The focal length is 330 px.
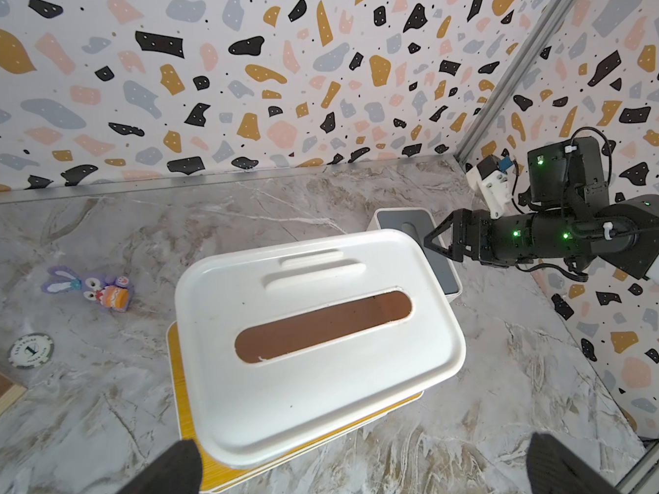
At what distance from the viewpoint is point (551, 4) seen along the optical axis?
1.988ft

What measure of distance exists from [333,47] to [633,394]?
823mm

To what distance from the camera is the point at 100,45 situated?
429mm

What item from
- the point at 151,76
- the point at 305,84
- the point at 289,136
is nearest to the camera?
the point at 151,76

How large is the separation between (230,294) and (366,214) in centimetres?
47.3

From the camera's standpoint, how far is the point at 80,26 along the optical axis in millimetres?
410

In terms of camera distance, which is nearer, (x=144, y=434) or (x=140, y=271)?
(x=144, y=434)

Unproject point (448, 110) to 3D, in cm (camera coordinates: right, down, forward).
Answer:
(27.2, -28.6, 73.7)

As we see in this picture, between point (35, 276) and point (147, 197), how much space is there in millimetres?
174

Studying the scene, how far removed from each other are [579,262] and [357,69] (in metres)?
0.449

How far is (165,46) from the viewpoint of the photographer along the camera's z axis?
455mm

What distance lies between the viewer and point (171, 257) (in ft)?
1.745

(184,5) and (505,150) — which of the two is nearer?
(184,5)

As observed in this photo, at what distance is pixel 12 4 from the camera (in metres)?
0.378

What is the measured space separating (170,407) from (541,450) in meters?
0.448

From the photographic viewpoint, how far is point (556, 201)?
35.0 cm

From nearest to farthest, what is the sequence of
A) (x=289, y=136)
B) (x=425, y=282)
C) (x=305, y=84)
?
(x=425, y=282)
(x=305, y=84)
(x=289, y=136)

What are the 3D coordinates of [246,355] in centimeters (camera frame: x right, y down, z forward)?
(-5.1, 6.4, 21.0)

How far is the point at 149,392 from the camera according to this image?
42.9cm

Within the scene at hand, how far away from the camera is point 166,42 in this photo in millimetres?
453

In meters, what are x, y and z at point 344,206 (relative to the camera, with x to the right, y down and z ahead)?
(0.033, -0.074, 0.667)

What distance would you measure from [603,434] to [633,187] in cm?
41.8

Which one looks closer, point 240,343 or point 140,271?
point 240,343
